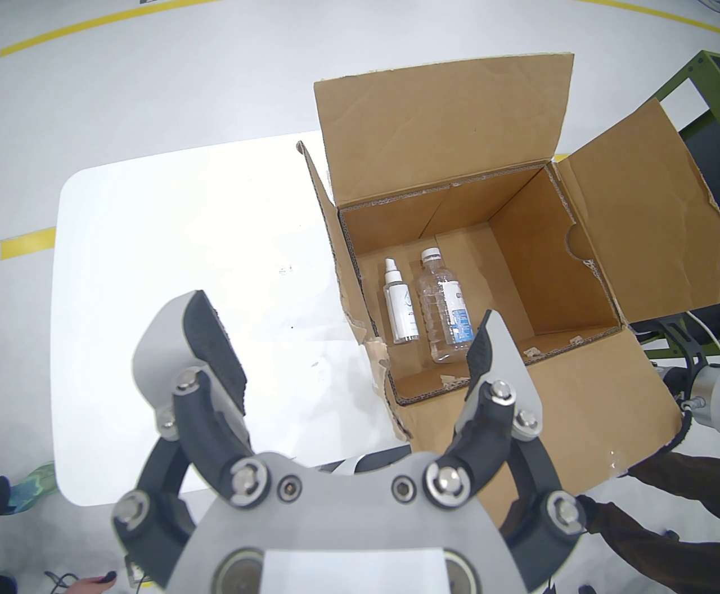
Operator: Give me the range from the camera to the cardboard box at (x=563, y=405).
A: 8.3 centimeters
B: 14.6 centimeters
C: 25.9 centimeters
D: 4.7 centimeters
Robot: C: 25.9 centimeters
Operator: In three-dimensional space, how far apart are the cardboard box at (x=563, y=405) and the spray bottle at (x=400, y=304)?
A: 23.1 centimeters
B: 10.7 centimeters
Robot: A: 23.1 centimeters
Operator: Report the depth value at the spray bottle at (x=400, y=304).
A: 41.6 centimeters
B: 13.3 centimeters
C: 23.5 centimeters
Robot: A: 41.6 centimeters
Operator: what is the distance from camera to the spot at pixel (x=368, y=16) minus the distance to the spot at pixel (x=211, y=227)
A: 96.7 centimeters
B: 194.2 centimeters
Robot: A: 96.7 centimeters
